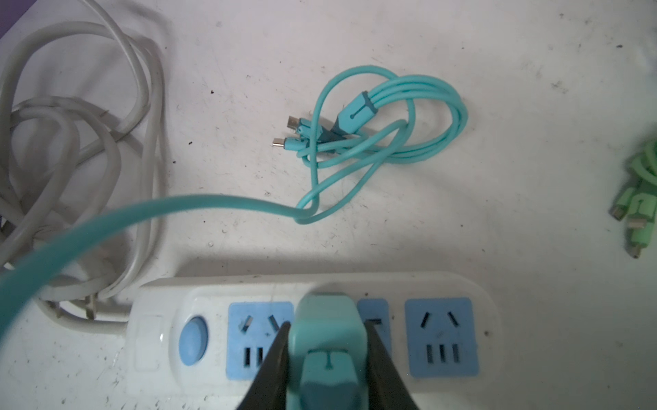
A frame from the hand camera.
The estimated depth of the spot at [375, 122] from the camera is 6 in.
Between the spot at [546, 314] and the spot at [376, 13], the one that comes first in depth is the spot at [546, 314].
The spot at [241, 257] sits 6 in from the camera.
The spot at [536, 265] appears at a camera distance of 6 in.
